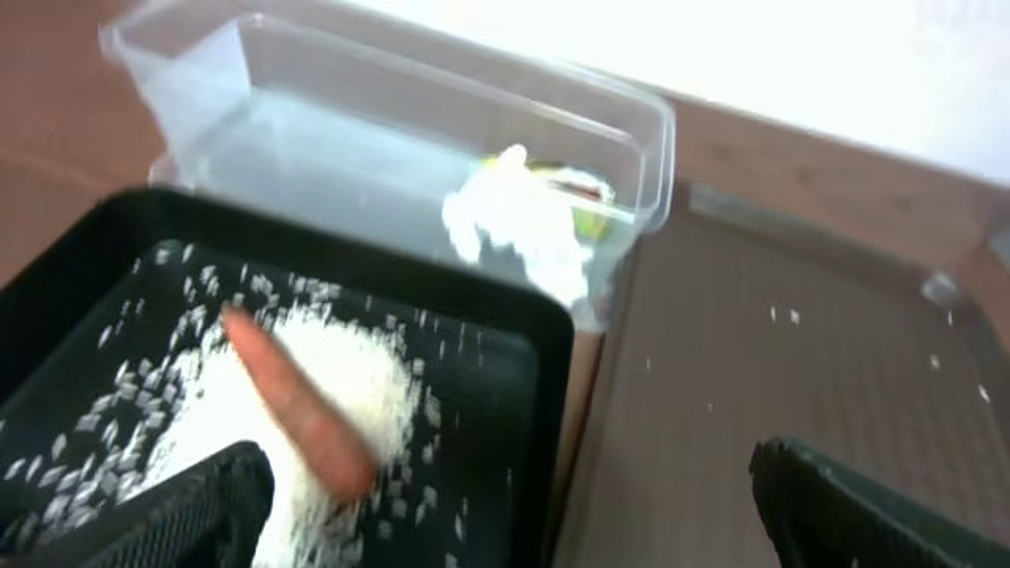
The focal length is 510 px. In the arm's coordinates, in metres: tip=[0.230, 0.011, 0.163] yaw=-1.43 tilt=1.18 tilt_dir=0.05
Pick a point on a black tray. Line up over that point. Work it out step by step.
Black tray: at (496, 381)
Where the gripper would land: below the image
Error right in the image ~ 0.031 m
Error up in the image ~ 0.118 m
Image right, in the arm's axes = (cos(yaw), sin(yaw)) = (cos(-1.43), sin(-1.43)) = (0.140, -0.990)
Image up, in the arm's axes = (-sin(yaw), cos(yaw)) = (0.990, 0.140)
Move = error right * image right + error up * image up = 0.031 * (0.140, -0.990) + 0.118 * (0.990, 0.140) = (0.121, -0.014) m
New position = tip + move = (0.230, 0.011) + (0.121, -0.014) = (0.351, -0.003) m
Distance to move = sqrt(0.121**2 + (-0.014)**2) = 0.122 m
Already lined up (within 0.02 m)? 0.122 >= 0.02, so no
